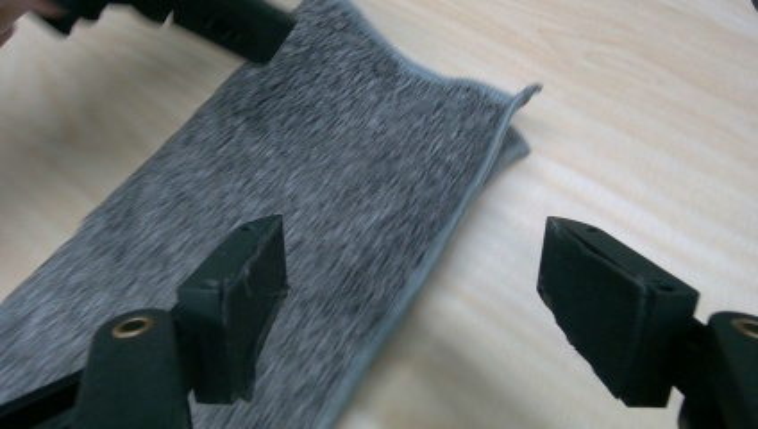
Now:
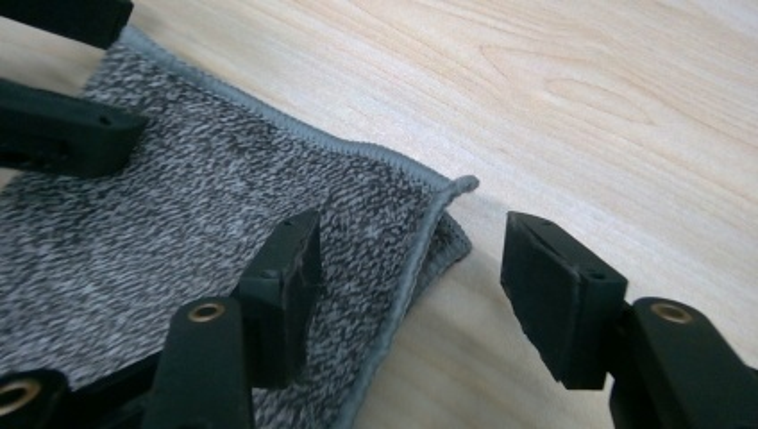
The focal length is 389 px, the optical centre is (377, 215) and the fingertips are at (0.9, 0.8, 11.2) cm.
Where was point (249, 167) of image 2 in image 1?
[380, 87]
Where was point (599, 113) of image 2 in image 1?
[624, 75]
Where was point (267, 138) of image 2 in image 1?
[392, 73]
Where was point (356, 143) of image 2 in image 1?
[453, 79]
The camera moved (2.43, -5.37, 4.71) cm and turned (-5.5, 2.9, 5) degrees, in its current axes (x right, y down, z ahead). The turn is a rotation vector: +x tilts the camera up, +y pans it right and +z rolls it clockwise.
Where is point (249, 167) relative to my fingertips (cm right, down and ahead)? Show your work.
Match in image 1: (380, 87)
Lens distortion: small
With the camera's turn undone = (380, 87) rotated by (5.5, -2.9, -5) degrees = (347, 45)
Parallax in y = 45 - 167 = -122 px
Pixels from centre = 45 - 215 = -170 px
Depth = (focal length · move down - pixels from centre · move ahead) / parallax = (389 · (-5.37) - (-170) · 4.71) / (-122) = (-2088.93 - (-800.7)) / (-122) = -1288.23 / (-122) = 10.6 cm
Right of the camera = (x - centre x) · depth / focal length = (249 - 377) · 10.6 / 389 = -3.5 cm
Down from the camera = (y - centre y) · depth / focal length = (167 - 215) · 10.6 / 389 = -1.3 cm
Offset = (right, down, depth) - fingertips = (-3.5, -1.3, 10.6) - (0.9, 0.8, 11.2) = (-4.4, -2.1, -0.6) cm
Would the fingertips close on that exact spot? no
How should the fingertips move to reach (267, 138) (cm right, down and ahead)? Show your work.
Match in image 1: (392, 73)
Lens distortion: small
With the camera's turn undone = (392, 73) rotated by (5.5, -2.9, -5) degrees = (358, 29)
Parallax in y = 29 - 138 = -109 px
Pixels from centre = 29 - 215 = -186 px
Depth = (focal length · move down - pixels from centre · move ahead) / parallax = (389 · (-5.37) - (-186) · 4.71) / (-109) = (-2088.93 - (-876.06)) / (-109) = -1212.87 / (-109) = 11.1 cm
Right of the camera = (x - centre x) · depth / focal length = (267 - 377) · 11.1 / 389 = -3.1 cm
Down from the camera = (y - centre y) · depth / focal length = (138 - 215) · 11.1 / 389 = -2.2 cm
Offset = (right, down, depth) - fingertips = (-3.1, -2.2, 11.1) - (0.9, 0.8, 11.2) = (-4.0, -3.0, -0.1) cm
Would the fingertips close on that exact spot? no
